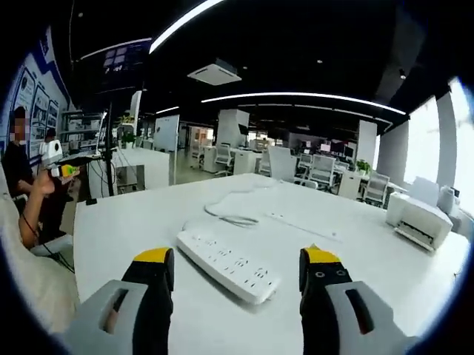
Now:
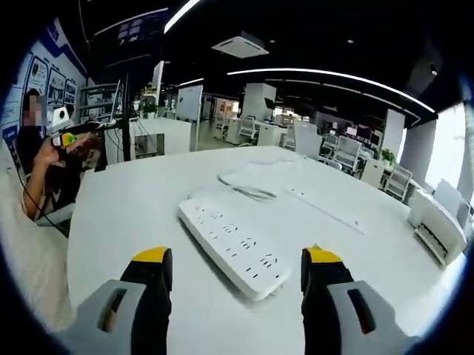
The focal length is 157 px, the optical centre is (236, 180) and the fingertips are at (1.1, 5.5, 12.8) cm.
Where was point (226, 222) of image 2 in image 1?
[220, 247]
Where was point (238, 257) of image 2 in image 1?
[235, 273]
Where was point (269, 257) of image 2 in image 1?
[260, 270]
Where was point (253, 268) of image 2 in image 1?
[250, 279]
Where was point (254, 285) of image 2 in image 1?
[253, 291]
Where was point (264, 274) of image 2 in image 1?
[259, 283]
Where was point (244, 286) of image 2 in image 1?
[244, 294]
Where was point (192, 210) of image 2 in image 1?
[190, 239]
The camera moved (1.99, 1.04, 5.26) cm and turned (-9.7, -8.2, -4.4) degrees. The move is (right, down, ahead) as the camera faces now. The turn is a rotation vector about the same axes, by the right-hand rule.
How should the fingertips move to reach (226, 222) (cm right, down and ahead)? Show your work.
Same point in image 1: (220, 247)
Lens distortion: too large to triangulate
Estimated depth ≈ 25.3 cm
Right of the camera ≈ -1.7 cm
Down from the camera ≈ 7.0 cm
Offset = (right, down, depth) - fingertips = (-1.7, 7.0, 25.3) - (1.1, 5.5, 12.8) = (-2.8, 1.5, 12.5) cm
Between the fingers? no
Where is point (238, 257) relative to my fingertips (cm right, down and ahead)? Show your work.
Same point in image 1: (235, 273)
Lens distortion: too large to triangulate
Estimated depth ≈ 18.5 cm
Right of the camera ≈ 0.2 cm
Down from the camera ≈ 9.9 cm
Offset = (right, down, depth) - fingertips = (0.2, 9.9, 18.5) - (1.1, 5.5, 12.8) = (-0.9, 4.4, 5.7) cm
Between the fingers? no
